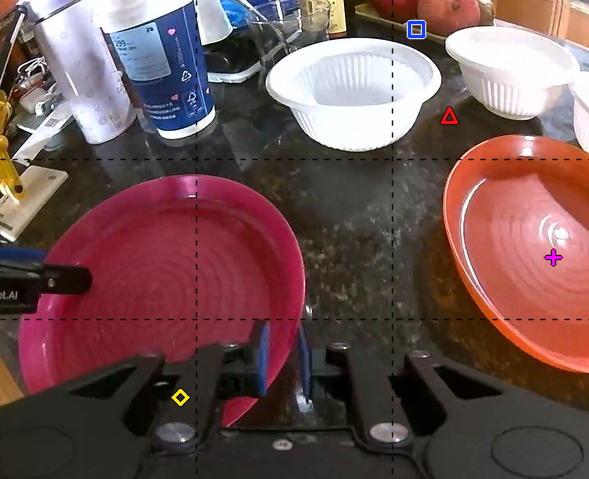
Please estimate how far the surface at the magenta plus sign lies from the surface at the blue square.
0.356 metres
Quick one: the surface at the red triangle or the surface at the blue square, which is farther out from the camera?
the surface at the blue square
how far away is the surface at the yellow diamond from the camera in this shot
0.066 metres
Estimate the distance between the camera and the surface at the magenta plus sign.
0.188 metres
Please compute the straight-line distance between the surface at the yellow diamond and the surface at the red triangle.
0.314 metres
